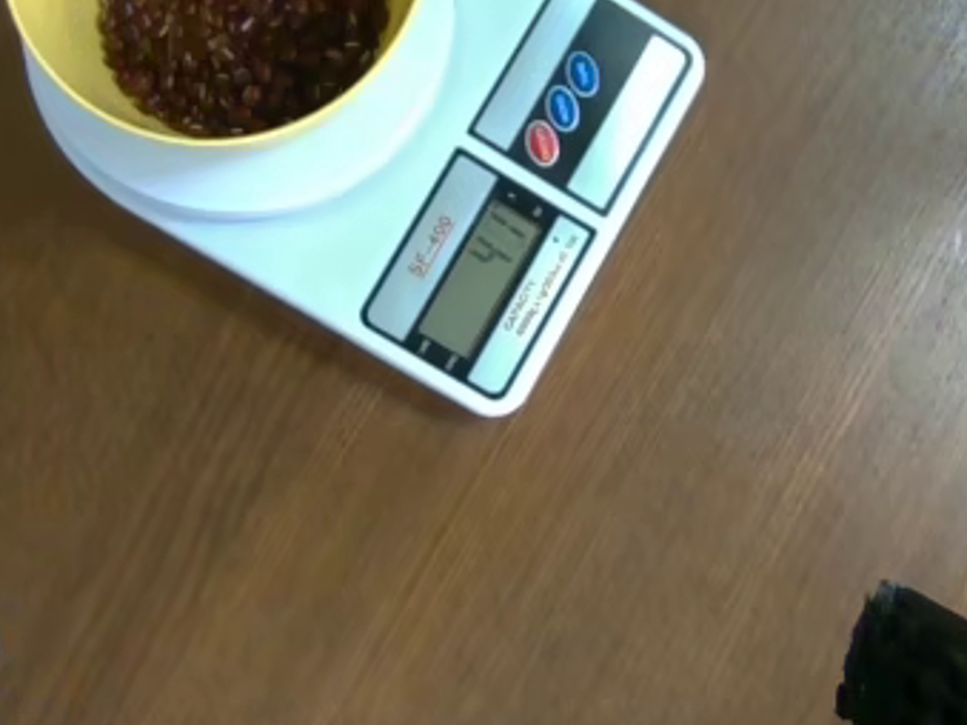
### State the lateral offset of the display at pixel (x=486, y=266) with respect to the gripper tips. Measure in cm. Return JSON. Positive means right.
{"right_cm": 1.7}

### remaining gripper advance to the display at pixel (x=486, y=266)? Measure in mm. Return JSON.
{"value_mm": 216}

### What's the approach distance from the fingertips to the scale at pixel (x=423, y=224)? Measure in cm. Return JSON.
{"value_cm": 22.0}

